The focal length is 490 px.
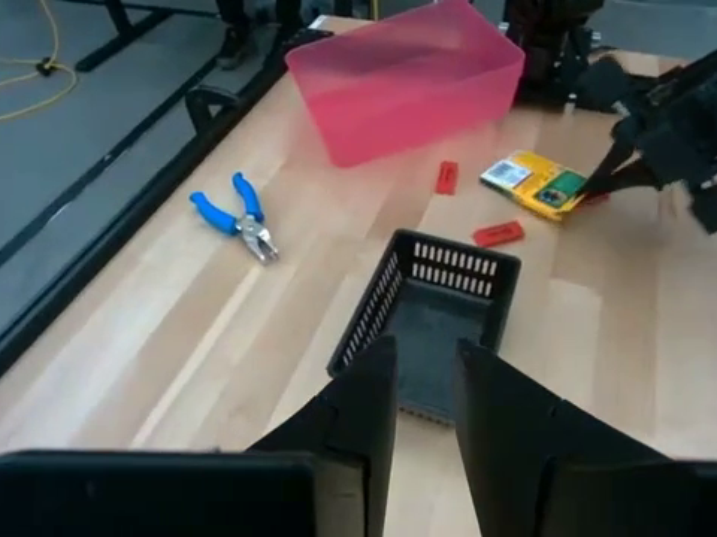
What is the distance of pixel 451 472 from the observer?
0.351 m

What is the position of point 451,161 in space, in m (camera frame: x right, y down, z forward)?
(0.115, -0.131, 0.590)

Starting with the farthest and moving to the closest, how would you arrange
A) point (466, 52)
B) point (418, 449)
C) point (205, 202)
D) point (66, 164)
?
1. point (66, 164)
2. point (466, 52)
3. point (205, 202)
4. point (418, 449)

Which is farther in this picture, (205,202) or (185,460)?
(205,202)

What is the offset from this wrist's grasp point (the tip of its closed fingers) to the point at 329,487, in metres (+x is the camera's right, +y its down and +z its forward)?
(-0.016, -0.004, -0.073)

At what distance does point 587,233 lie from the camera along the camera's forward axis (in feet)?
1.631

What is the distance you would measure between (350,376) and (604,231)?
493 millimetres

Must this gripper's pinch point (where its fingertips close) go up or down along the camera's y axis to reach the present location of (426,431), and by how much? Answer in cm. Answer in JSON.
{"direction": "down", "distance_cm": 10.7}

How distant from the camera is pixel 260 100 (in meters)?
0.709

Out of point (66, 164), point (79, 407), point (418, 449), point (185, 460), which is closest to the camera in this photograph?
point (185, 460)

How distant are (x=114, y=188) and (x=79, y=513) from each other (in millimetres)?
2226

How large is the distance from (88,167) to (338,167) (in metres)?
1.915

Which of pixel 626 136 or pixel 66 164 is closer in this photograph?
pixel 626 136

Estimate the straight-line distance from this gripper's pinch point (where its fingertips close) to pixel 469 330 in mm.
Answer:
332

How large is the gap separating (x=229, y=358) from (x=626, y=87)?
0.431 metres

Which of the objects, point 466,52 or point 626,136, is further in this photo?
point 466,52

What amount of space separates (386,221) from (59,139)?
231.0 centimetres

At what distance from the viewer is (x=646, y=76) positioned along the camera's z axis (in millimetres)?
674

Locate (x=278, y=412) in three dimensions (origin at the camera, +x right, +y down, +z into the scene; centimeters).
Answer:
(-6.4, 11.7, 39.2)

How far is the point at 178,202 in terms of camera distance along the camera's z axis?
57.2cm

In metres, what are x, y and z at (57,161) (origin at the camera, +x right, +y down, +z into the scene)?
(-1.317, -0.467, 2.155)

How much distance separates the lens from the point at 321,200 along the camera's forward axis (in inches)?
21.93

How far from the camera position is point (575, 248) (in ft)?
1.589

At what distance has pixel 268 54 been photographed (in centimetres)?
276.3

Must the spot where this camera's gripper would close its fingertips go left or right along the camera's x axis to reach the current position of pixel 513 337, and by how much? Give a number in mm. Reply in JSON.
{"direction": "right", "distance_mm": 122}

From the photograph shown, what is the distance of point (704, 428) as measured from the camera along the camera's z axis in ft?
1.170
